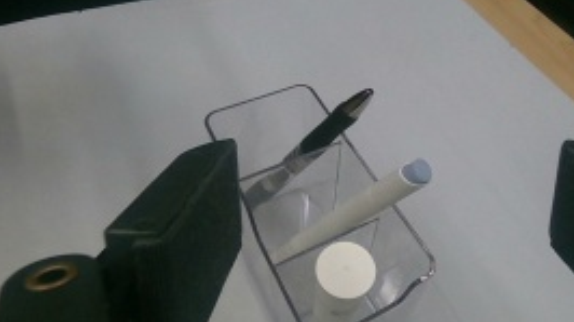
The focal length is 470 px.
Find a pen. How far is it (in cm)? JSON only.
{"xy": [339, 119], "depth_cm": 23.1}
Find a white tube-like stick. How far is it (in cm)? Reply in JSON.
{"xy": [346, 266], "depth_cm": 20.9}
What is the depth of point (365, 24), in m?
0.477
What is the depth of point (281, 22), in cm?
46.6
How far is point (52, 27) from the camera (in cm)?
43.0
